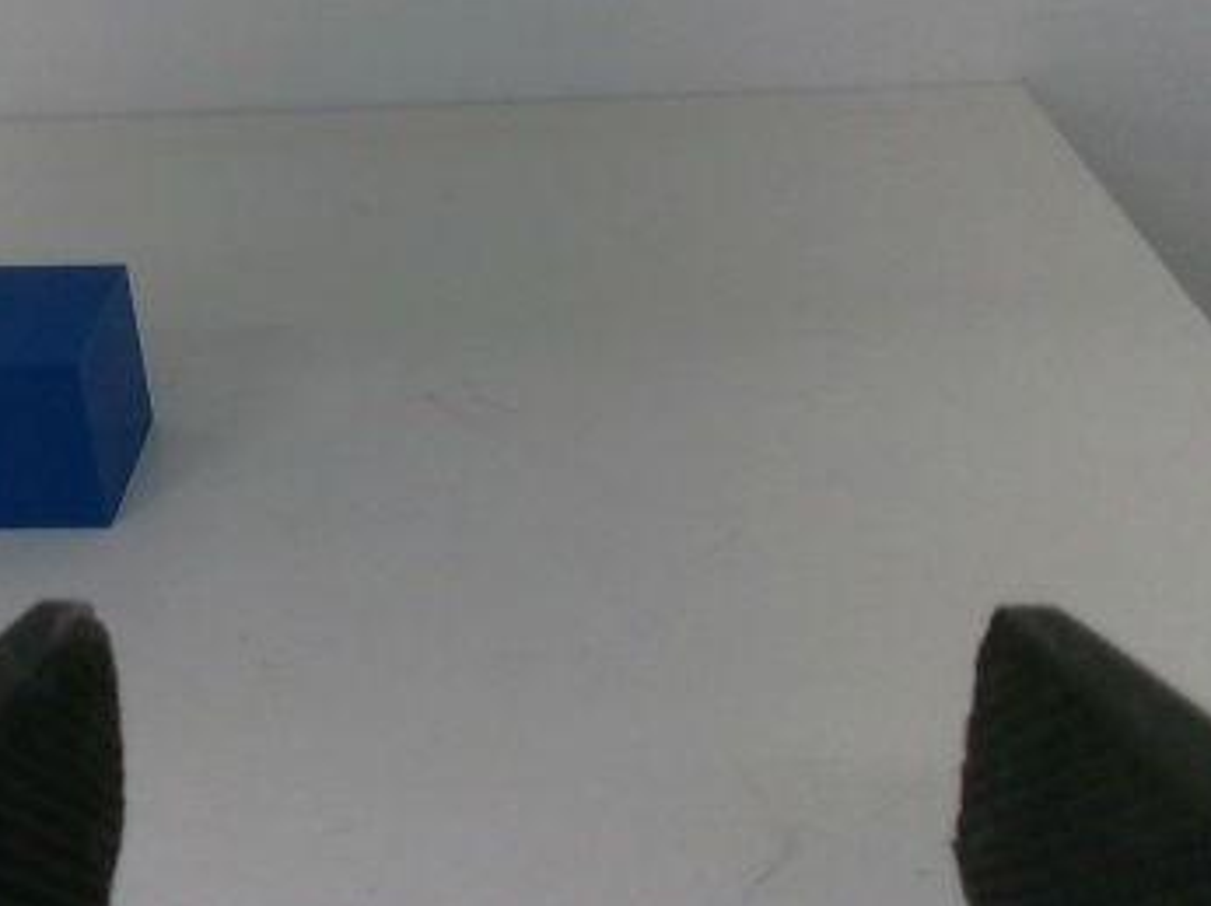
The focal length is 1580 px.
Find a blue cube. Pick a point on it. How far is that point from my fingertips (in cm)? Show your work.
Where the fingertips would meet: pixel (550, 705), depth ≈ 11.9 cm
Blue cube: pixel (8, 369), depth ≈ 38.7 cm
Forward = object depth − fingertip depth = 38.7 − 11.9 = 26.8 cm
Right of the fingertips ≈ -11.7 cm
Down from the fingertips ≈ -1.1 cm
Straight-line distance = √(forward² + right² + down²) = √(26.8² + (-11.7)² + (-1.1)²) = 29.3 cm
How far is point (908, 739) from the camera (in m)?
0.34
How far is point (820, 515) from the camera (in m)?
0.41
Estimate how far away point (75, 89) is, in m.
0.65
